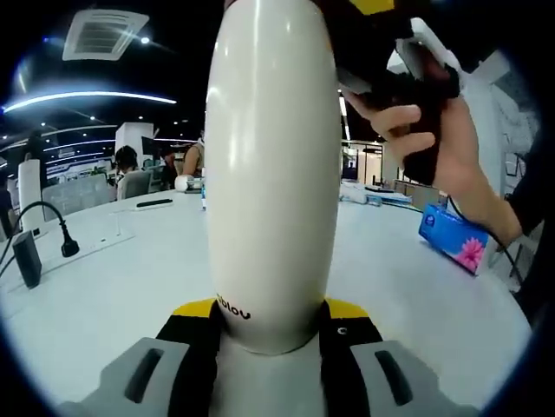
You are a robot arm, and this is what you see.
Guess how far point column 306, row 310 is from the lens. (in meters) 0.079m
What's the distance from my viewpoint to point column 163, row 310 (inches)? 4.2in
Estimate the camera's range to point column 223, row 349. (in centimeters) 8.2cm
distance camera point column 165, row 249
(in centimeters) 20.8cm
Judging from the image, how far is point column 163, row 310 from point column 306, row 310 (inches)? 4.4in
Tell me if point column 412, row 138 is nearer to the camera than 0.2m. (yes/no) Yes
